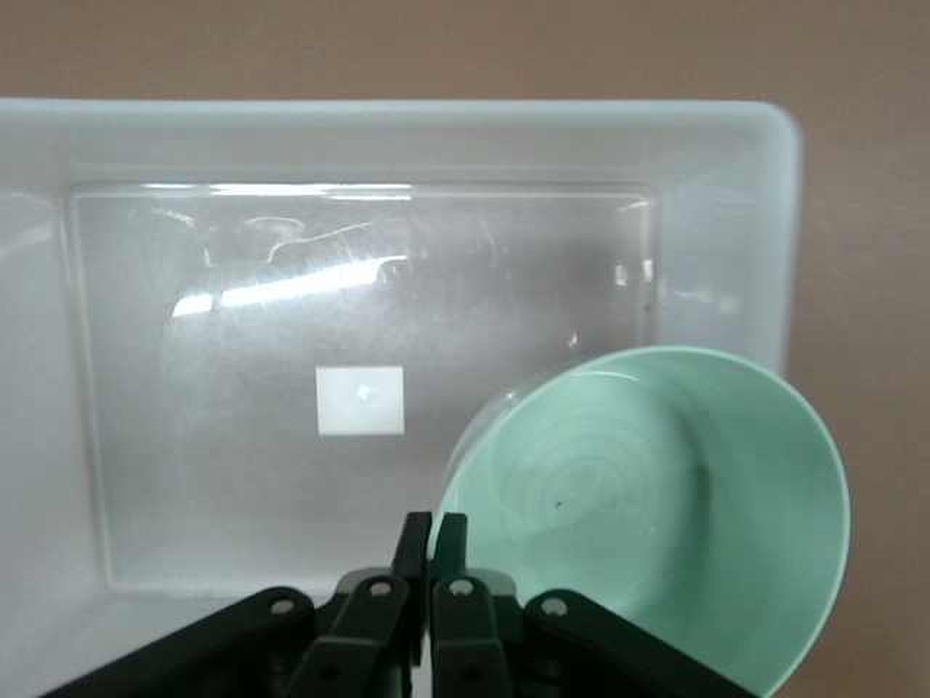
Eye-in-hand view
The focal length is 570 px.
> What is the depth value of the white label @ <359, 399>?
29.6 centimetres from the camera.
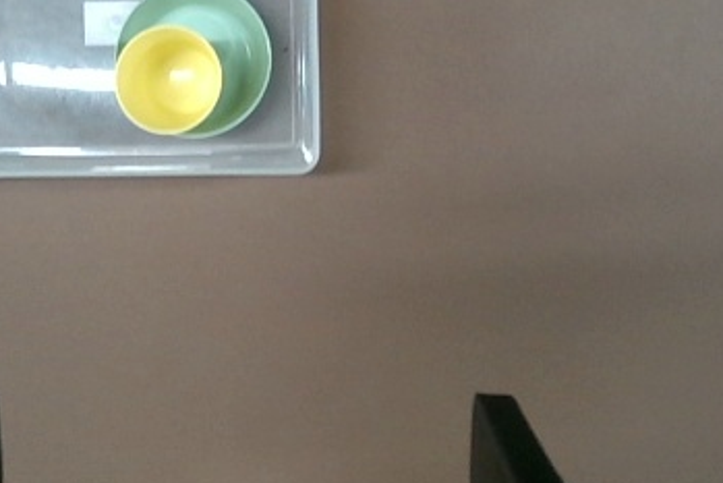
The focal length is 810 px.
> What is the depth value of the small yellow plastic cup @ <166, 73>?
57.3 centimetres from the camera.
